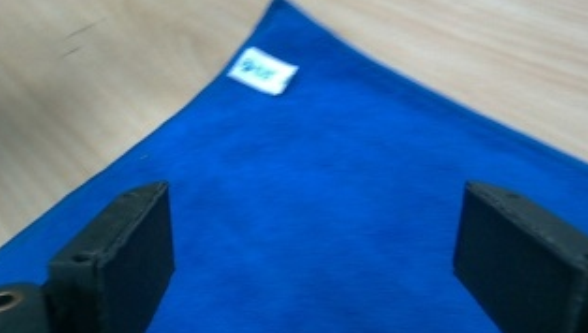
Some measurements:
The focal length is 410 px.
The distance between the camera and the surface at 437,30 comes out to 0.273m.
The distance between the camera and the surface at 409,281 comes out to 0.166m.
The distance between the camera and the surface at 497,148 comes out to 0.207m.
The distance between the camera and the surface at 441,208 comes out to 0.187m.
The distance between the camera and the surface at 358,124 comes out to 0.223m.
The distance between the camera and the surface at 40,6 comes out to 0.331m.
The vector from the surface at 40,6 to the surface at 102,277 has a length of 0.356m.
